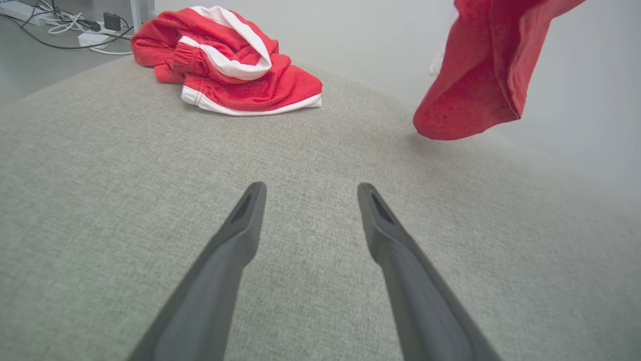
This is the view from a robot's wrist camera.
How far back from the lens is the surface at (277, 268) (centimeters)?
14.9 cm
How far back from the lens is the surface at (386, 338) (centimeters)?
14.0 cm
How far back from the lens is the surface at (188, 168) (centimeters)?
18.0 cm
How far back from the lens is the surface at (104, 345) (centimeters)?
10.8 cm
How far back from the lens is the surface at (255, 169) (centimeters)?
19.5 cm
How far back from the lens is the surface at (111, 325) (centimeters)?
11.4 cm
